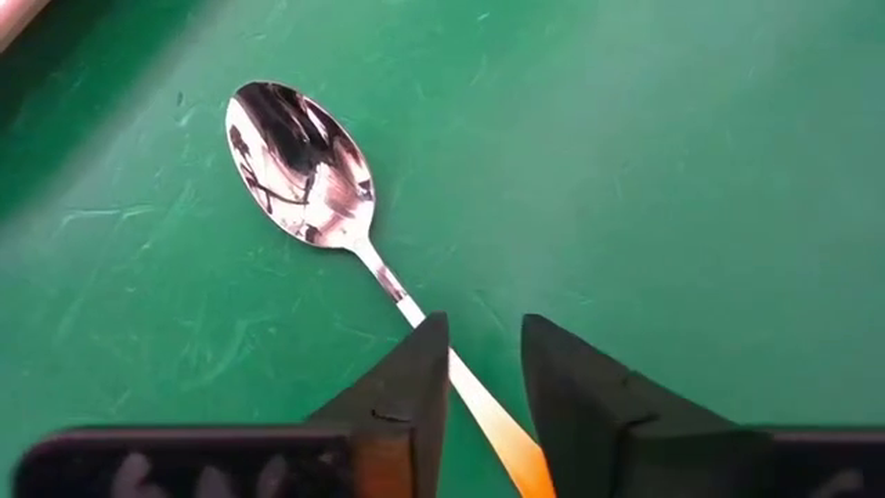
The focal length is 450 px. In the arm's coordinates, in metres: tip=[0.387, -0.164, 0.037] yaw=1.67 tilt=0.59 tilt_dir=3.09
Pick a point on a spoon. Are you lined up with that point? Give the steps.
Spoon: at (299, 158)
Going straight down, the gripper lands at: (470, 337)
Gap right in the image: about -0.052 m
Gap up in the image: about 0.050 m
Image right, in the arm's axes = (cos(yaw), sin(yaw)) = (cos(1.67), sin(1.67)) = (-0.099, 0.995)
Image up, in the arm's axes = (-sin(yaw), cos(yaw)) = (-0.995, -0.099)
Move = gap right * image right + gap up * image up = -0.052 * (-0.099, 0.995) + 0.050 * (-0.995, -0.099) = (-0.045, -0.057) m
Target = tip + move = (0.387, -0.164) + (-0.045, -0.057) = (0.342, -0.221) m
Length of the move = sqrt((-0.045)^2 + (-0.057)^2) = 0.073 m
Lined up (within 0.02 m)? 0.073 >= 0.02, so no
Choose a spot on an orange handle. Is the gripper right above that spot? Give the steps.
Orange handle: at (483, 414)
Going straight down, the gripper lands at: (470, 337)
Gap right in the image: about 0.002 m
Gap up in the image: about -0.022 m
Image right, in the arm's axes = (cos(yaw), sin(yaw)) = (cos(1.67), sin(1.67)) = (-0.099, 0.995)
Image up, in the arm's axes = (-sin(yaw), cos(yaw)) = (-0.995, -0.099)
Move = gap right * image right + gap up * image up = 0.002 * (-0.099, 0.995) + (-0.022) * (-0.995, -0.099) = (0.022, 0.004) m
Target = tip + move = (0.387, -0.164) + (0.022, 0.004) = (0.409, -0.160) m
Length of the move = sqrt(0.022^2 + 0.004^2) = 0.022 m
Lined up (within 0.02 m)? 0.022 >= 0.02, so no
